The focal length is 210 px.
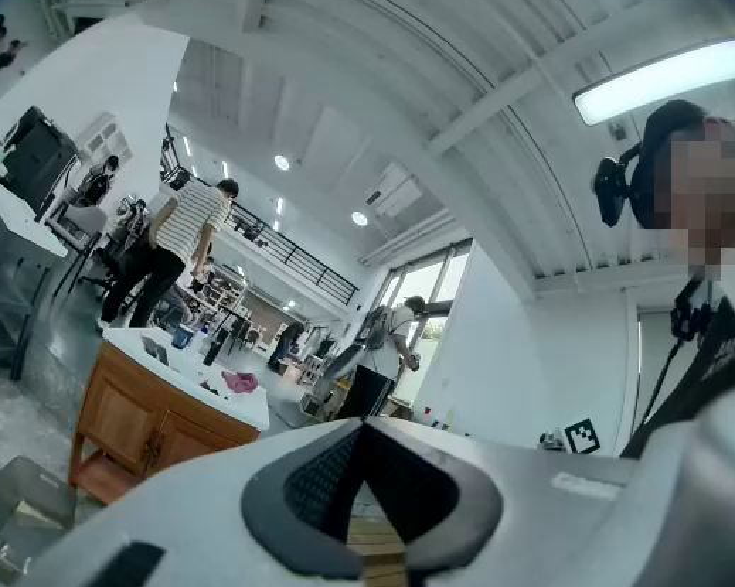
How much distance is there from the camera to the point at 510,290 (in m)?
2.578

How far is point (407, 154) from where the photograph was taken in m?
1.539

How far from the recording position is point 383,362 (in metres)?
1.701

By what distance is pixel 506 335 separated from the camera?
7.475 feet

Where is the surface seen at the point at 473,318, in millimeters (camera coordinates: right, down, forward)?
(1521, 346, 2873)

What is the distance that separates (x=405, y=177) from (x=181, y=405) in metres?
5.414

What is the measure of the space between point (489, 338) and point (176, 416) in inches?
115.39

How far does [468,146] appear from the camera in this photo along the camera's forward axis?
1.462 metres

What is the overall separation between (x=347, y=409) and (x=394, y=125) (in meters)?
2.315

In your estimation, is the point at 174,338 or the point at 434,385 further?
the point at 434,385

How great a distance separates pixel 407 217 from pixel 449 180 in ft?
15.519

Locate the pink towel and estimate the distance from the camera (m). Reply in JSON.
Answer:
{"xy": [238, 379], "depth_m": 0.774}

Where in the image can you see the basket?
(19, 518)

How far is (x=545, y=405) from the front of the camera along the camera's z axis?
1.463m

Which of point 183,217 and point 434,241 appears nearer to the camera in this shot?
point 183,217

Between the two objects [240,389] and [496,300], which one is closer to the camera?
[240,389]

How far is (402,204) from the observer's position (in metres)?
5.421

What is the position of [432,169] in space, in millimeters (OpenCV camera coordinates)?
(512, -988, 1548)

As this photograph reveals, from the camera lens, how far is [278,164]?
5464 millimetres

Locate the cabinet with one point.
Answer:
(139,417)
